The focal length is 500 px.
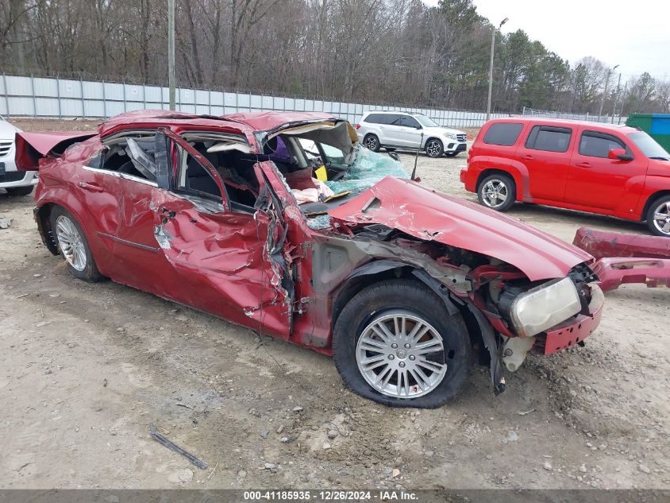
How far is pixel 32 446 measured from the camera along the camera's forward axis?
279cm

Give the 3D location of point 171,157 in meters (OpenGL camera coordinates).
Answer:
(-1.35, 0.77, -4.11)

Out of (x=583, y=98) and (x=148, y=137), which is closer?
(x=148, y=137)

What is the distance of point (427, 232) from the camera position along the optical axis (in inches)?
121

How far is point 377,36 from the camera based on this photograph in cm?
4713

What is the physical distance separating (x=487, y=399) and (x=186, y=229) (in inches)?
102

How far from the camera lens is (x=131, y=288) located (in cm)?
506

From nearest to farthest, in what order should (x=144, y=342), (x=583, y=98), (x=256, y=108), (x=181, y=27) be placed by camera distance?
(x=144, y=342) → (x=256, y=108) → (x=181, y=27) → (x=583, y=98)

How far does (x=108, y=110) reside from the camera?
82.5ft

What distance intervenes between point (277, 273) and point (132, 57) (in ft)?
122

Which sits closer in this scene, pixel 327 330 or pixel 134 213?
pixel 327 330

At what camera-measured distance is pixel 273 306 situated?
11.6ft

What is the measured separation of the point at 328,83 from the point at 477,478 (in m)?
46.9

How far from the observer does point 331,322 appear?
339 centimetres

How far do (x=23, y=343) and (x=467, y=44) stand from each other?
62.8 metres

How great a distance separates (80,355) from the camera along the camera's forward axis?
378 cm

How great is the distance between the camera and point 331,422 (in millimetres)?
3049

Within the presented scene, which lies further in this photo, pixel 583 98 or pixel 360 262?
pixel 583 98

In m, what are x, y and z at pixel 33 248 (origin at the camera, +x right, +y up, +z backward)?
(-3.81, 0.04, -6.29)

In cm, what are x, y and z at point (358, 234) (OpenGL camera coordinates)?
(16, 12, -331)

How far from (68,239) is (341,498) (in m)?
4.10

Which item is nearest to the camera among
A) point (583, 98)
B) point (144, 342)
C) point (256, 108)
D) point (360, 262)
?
point (360, 262)

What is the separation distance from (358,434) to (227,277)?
1.52 metres
